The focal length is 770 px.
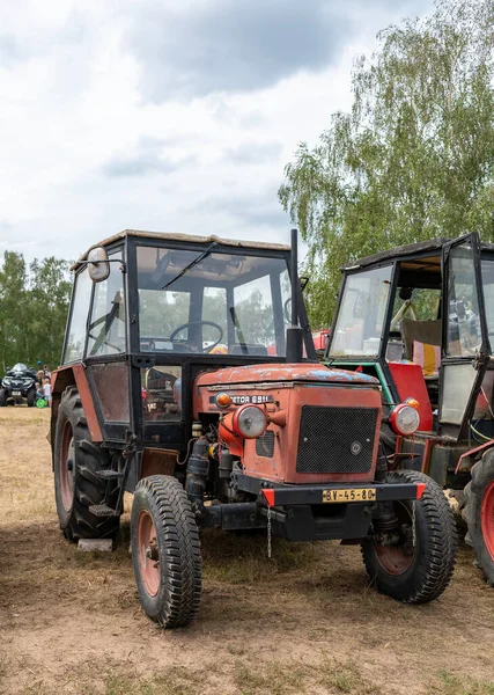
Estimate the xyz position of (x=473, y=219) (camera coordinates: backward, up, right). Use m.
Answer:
(-18.56, 3.07, 5.44)

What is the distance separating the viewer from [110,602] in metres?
4.60

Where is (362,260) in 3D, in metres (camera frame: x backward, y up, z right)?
(-7.12, 0.80, 1.07)

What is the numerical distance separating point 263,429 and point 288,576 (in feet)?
5.01

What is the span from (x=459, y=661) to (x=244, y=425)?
1593mm

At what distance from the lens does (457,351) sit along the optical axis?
5.93 m

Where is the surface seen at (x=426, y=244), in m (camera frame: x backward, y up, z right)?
(-6.27, 0.83, 1.45)

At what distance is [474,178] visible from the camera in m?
20.5

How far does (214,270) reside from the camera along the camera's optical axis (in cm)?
574

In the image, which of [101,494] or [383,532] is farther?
[101,494]

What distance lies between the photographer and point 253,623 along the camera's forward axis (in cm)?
424

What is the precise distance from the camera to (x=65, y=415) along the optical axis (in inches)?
251

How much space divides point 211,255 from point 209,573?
2.26 meters

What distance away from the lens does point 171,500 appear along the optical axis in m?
4.30

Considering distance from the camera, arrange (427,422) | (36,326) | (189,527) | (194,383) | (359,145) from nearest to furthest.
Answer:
(189,527) < (194,383) < (427,422) < (359,145) < (36,326)

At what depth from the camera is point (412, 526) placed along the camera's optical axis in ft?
15.1

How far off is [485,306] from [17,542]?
13.3 ft

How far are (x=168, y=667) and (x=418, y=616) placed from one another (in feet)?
5.26

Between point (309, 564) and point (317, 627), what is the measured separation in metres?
1.37

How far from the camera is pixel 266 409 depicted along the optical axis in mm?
4422

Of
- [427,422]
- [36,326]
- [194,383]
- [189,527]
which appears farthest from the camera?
[36,326]

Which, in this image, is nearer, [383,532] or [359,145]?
[383,532]

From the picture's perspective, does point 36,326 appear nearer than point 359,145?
No
